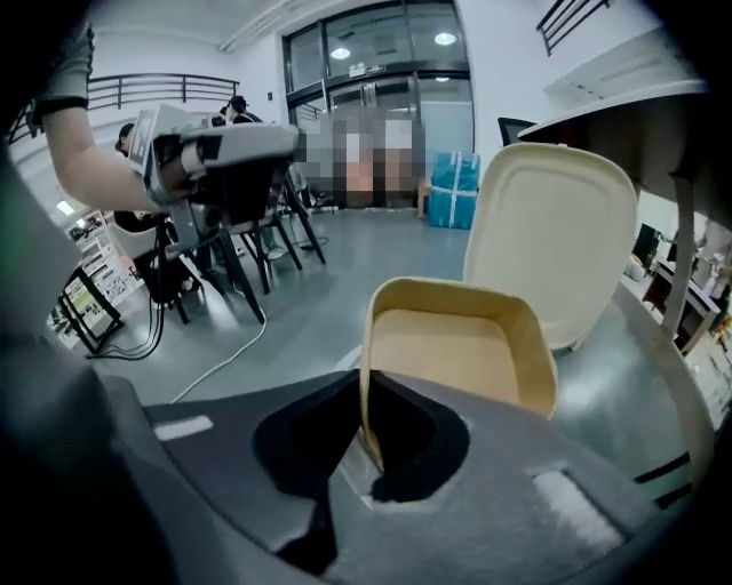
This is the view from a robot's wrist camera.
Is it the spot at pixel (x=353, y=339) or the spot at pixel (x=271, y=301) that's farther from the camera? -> the spot at pixel (x=271, y=301)
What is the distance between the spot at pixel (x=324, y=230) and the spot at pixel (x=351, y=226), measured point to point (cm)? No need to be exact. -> 37 centimeters
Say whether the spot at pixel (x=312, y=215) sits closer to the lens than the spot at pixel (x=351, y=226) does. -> no
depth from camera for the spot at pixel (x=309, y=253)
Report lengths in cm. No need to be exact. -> 161 centimeters
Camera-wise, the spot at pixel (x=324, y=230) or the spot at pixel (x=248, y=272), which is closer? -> the spot at pixel (x=248, y=272)
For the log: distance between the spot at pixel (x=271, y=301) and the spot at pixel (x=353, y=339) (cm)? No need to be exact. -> 62 centimeters
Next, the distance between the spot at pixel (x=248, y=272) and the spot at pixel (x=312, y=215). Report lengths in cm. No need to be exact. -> 227 centimeters
